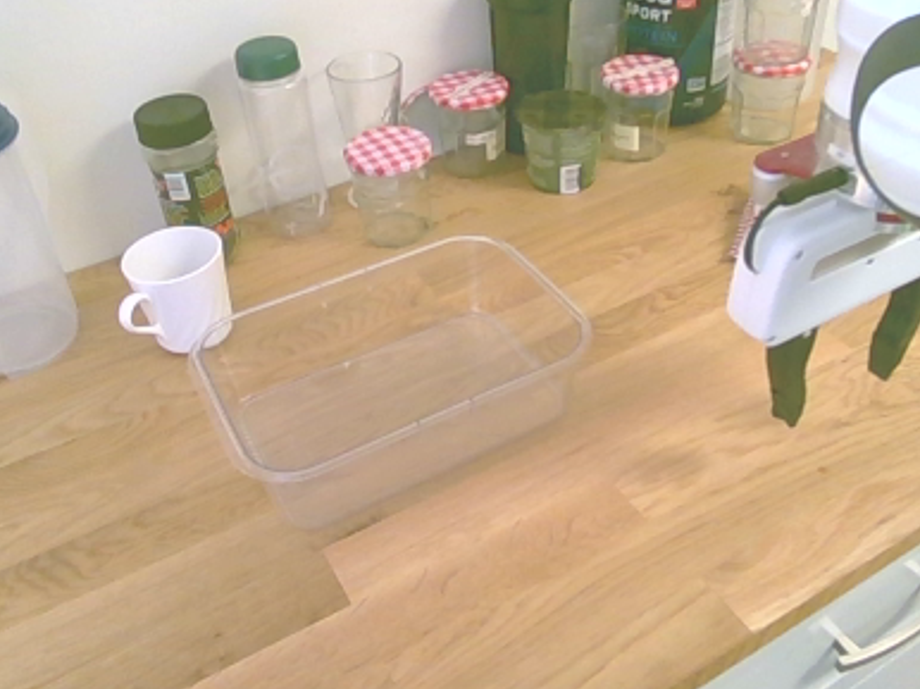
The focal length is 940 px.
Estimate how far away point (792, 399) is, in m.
0.604
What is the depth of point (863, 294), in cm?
56.1
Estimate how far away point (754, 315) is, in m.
0.532
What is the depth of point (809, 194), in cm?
51.0
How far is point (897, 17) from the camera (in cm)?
45.4
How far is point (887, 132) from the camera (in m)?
0.382
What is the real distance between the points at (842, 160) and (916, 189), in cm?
13.6
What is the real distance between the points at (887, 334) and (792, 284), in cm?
16.0
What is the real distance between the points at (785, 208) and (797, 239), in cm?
1.8
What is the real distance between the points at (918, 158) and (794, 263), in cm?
14.5
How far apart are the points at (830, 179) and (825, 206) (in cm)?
1.6
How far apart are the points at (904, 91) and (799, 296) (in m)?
0.181
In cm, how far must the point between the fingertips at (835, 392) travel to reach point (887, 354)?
4.4
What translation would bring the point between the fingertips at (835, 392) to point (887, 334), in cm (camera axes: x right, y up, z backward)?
3.4, 3.9, 0.5
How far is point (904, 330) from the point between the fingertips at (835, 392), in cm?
6.1
